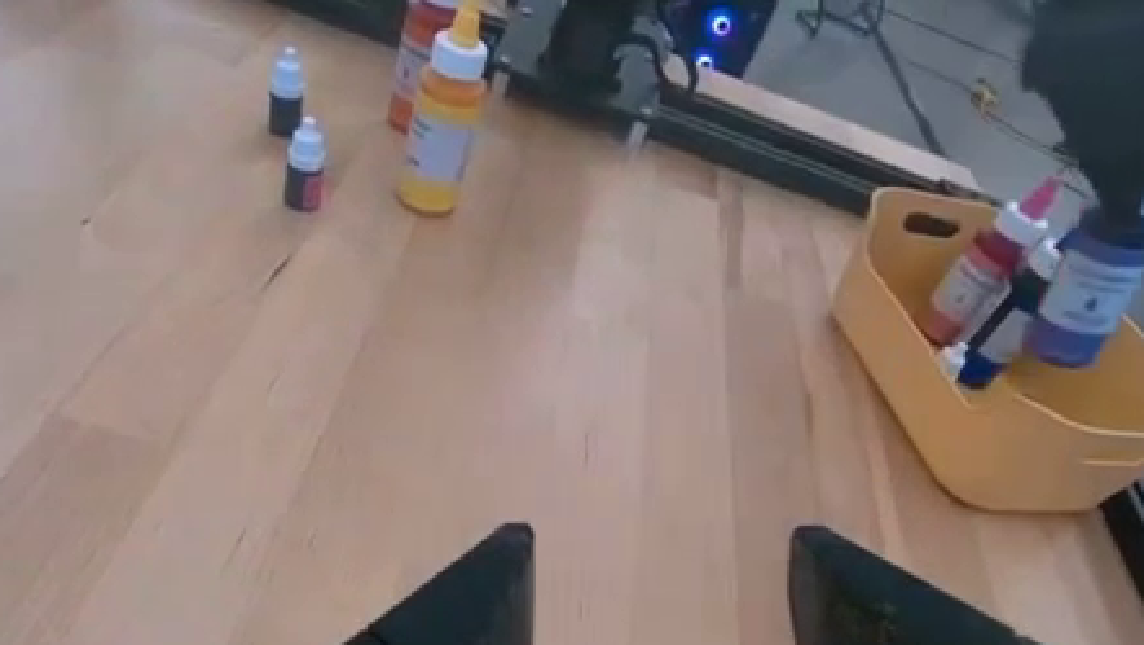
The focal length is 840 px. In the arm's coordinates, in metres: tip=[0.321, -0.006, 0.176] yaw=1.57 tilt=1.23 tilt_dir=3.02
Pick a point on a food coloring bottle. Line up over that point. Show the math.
Food coloring bottle: pixel (1096, 286)
Where the gripper would land: below the picture
Gap right in the picture ≈ 0.254 m
Gap up in the picture ≈ 0.268 m
Picture right, in the arm's axes = (cos(yaw), sin(yaw)) = (cos(1.57), sin(1.57)) = (0.001, 1.000)
Picture up, in the arm's axes = (-sin(yaw), cos(yaw)) = (-1.000, 0.001)
Move = gap right × picture right + gap up × picture up = 0.254 × (0.001, 1.000) + 0.268 × (-1.000, 0.001) = (-0.268, 0.254) m
Target = tip + move = (0.321, -0.006) + (-0.268, 0.254) = (0.053, 0.248) m
Distance to move = √((-0.268)² + 0.254²) = 0.369 m
Lined up already (within 0.02 m)? 0.369 ≥ 0.02, so no
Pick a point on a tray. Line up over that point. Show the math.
Tray: pixel (1044, 433)
Where the gripper would land: below the picture
Gap right in the picture ≈ 0.250 m
Gap up in the picture ≈ 0.226 m
Picture right, in the arm's axes = (cos(yaw), sin(yaw)) = (cos(1.57), sin(1.57)) = (0.001, 1.000)
Picture up, in the arm's axes = (-sin(yaw), cos(yaw)) = (-1.000, 0.001)
Move = gap right × picture right + gap up × picture up = 0.250 × (0.001, 1.000) + 0.226 × (-1.000, 0.001) = (-0.226, 0.250) m
Target = tip + move = (0.321, -0.006) + (-0.226, 0.250) = (0.095, 0.244) m
Distance to move = √((-0.226)² + 0.250²) = 0.337 m
Lined up already (within 0.02 m)? 0.337 ≥ 0.02, so no
